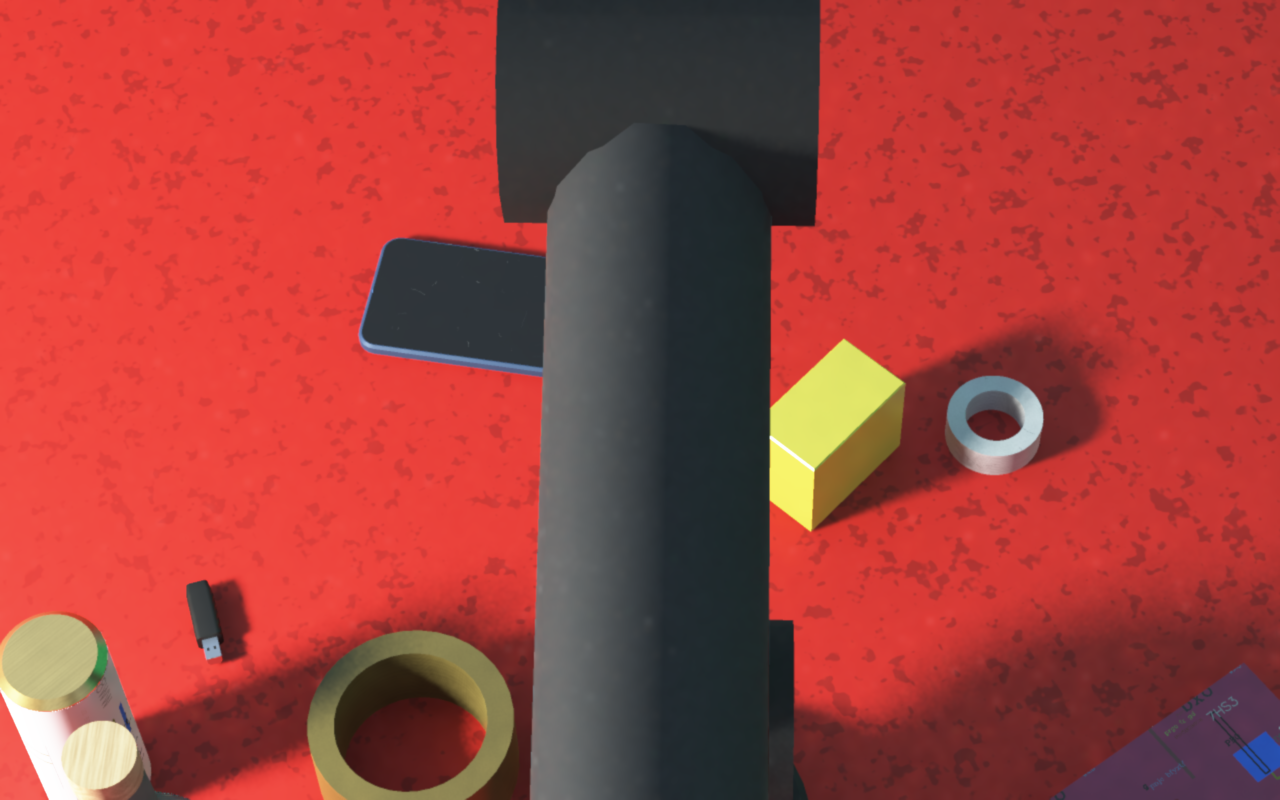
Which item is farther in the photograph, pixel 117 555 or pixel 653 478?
pixel 117 555

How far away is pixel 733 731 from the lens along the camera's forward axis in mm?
927

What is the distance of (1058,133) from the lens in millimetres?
1705

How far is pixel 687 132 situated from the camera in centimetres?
97.9

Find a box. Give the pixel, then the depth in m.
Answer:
(832,432), 1.525 m

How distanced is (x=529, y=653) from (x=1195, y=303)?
424 mm

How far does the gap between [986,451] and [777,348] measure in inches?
5.36

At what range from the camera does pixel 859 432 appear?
1.531m

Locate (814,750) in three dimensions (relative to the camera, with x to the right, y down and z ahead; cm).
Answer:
(8.8, 17.7, 149.6)

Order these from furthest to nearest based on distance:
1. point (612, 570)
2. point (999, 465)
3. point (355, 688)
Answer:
point (999, 465) > point (355, 688) > point (612, 570)

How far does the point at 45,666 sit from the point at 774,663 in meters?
0.344

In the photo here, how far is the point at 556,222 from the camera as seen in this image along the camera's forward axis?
0.991m

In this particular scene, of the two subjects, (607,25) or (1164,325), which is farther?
(1164,325)

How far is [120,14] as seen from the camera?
1.770 meters

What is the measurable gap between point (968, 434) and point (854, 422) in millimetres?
79

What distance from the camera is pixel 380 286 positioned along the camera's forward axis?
164.8 cm

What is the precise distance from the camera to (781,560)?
1556 millimetres

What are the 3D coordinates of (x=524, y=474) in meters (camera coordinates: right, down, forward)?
(-0.062, 0.040, 1.589)
